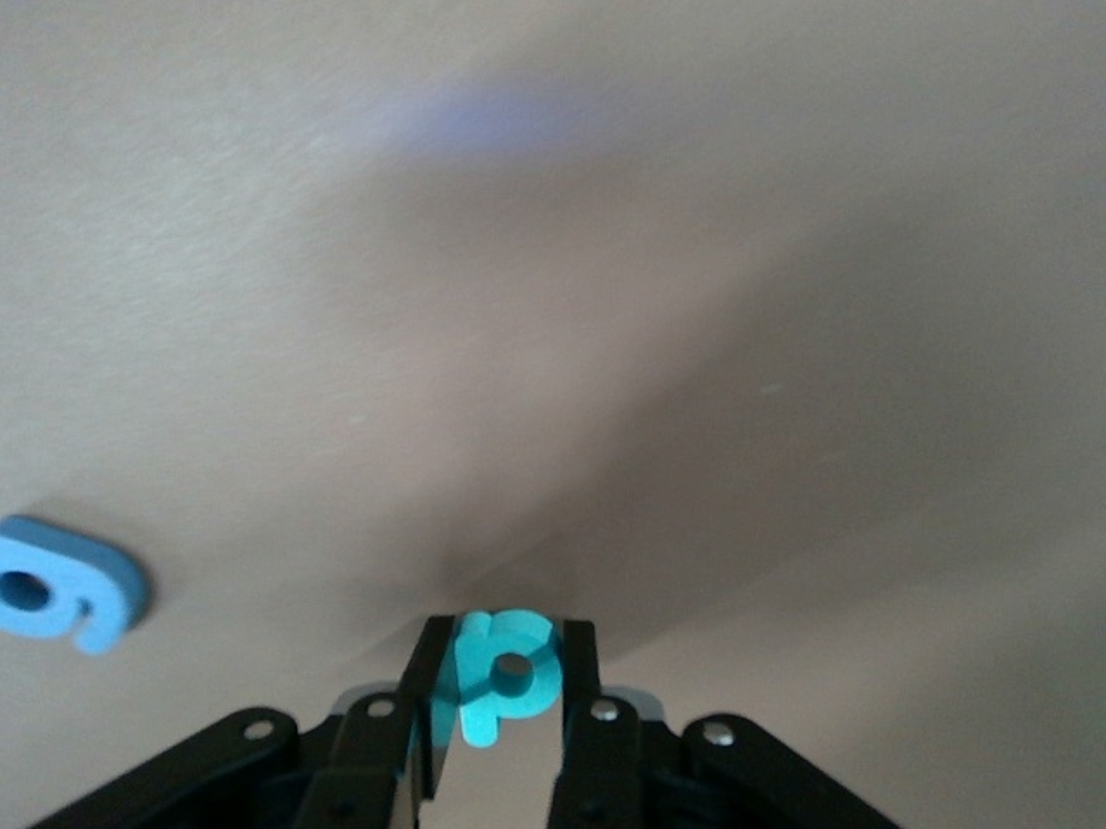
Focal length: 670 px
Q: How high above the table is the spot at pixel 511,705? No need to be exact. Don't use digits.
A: two centimetres
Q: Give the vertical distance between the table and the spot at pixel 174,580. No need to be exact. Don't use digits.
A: zero centimetres
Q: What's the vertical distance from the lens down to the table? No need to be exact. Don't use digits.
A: fourteen centimetres
